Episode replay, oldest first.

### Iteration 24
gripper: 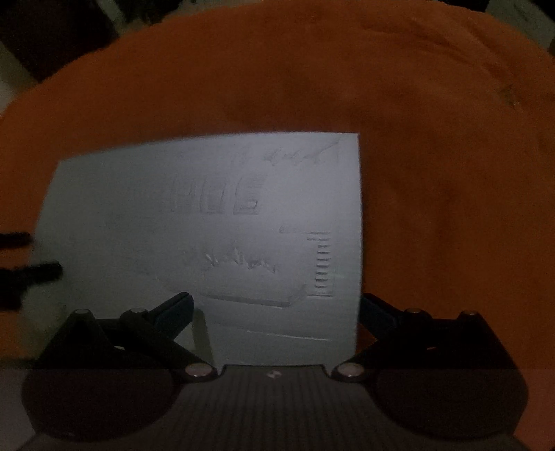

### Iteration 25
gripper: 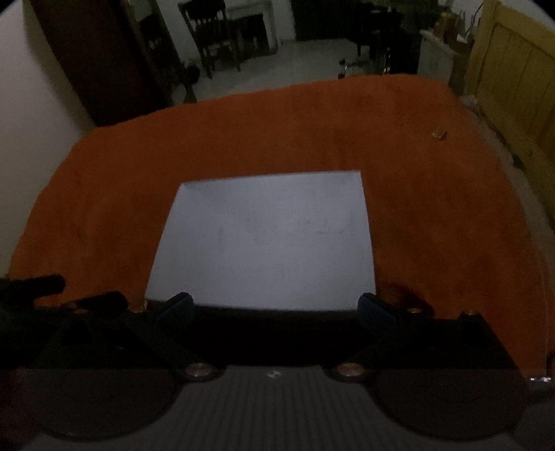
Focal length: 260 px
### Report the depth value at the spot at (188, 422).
It's roughly 4.0 cm from the lens.

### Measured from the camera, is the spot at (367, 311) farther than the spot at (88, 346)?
Yes

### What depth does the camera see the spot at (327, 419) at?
Roughly 4.2 cm from the viewpoint.

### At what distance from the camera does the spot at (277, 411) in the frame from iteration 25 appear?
4.4 cm, roughly.

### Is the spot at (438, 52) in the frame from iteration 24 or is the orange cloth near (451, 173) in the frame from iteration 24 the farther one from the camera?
The farther one is the spot at (438, 52) in the frame from iteration 24.

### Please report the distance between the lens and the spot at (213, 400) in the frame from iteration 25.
About 4.6 cm.

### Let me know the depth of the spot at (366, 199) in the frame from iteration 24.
21.0 cm from the camera.

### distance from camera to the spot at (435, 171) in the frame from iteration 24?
20.5 cm.

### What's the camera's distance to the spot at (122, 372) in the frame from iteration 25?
Its depth is about 5.0 cm.

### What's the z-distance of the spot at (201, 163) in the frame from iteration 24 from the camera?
Its depth is about 15.2 cm.

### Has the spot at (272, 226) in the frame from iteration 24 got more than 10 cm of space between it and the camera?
Yes

